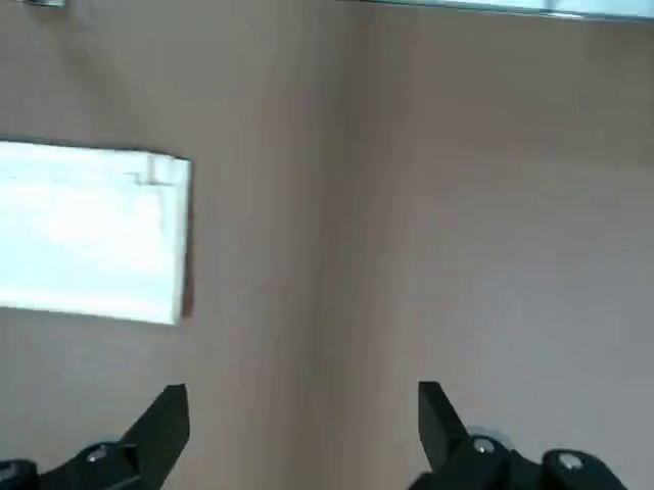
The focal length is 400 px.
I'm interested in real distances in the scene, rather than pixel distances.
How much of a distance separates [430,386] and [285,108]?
1.664 ft

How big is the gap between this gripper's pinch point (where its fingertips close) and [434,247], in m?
0.447

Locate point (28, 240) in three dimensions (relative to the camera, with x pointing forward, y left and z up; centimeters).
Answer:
(59.5, 45.6, 1.0)

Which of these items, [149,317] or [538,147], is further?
[149,317]

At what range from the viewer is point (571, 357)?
574 mm

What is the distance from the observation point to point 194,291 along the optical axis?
1.948 ft

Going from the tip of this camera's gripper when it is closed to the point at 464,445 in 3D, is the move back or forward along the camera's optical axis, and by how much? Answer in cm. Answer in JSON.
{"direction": "back", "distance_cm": 5.9}

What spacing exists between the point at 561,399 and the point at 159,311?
2.006ft

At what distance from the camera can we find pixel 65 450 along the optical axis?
0.628m

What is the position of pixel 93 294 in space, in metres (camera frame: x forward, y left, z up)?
(0.597, 0.357, -0.073)

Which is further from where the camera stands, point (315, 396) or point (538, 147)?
point (315, 396)

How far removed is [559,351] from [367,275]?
0.992 ft

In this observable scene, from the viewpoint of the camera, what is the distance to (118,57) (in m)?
0.570

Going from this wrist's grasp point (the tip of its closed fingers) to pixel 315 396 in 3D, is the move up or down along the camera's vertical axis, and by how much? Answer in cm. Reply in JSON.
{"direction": "down", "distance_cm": 17.3}

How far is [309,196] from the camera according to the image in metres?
0.572

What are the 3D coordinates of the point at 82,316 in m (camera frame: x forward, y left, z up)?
(0.608, 0.381, -0.109)

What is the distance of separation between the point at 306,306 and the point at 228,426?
0.745 ft

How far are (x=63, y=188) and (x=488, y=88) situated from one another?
2.077ft

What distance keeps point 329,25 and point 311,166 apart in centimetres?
19.9

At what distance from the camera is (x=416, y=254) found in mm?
571

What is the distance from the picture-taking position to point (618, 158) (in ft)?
1.791

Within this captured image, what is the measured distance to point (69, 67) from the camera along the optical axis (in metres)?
0.575

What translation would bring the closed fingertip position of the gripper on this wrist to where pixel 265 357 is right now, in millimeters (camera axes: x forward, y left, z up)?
(441, 87, -113)

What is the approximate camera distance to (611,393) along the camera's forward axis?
575 mm
